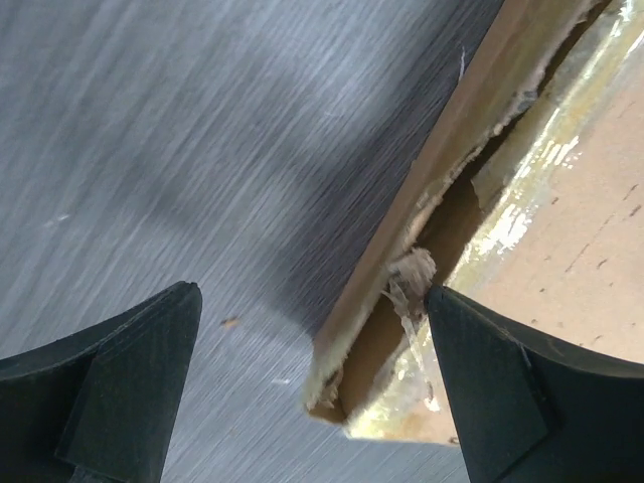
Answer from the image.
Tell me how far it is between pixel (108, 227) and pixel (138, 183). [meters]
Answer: Estimated: 0.025 meters.
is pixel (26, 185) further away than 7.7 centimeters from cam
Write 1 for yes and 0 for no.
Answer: 1
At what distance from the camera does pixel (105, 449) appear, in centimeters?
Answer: Somewhere near 8.3 centimeters.
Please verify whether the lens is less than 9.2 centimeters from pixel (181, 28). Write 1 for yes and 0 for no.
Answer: 0
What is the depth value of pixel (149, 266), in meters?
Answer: I'd say 0.181 meters.
